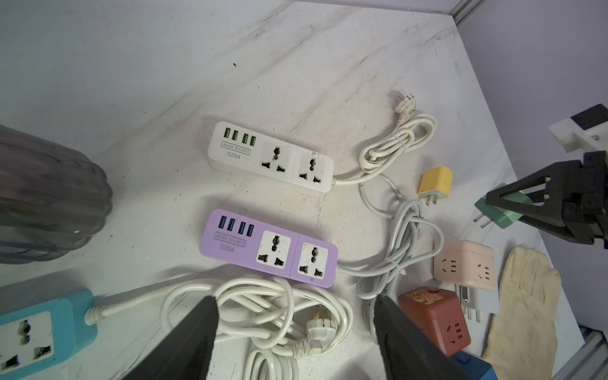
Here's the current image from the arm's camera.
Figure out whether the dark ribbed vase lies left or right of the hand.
left

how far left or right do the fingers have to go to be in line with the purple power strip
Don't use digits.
four centimetres to the left

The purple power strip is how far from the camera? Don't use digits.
twenty-four centimetres

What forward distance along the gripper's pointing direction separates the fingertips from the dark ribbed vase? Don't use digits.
seven centimetres

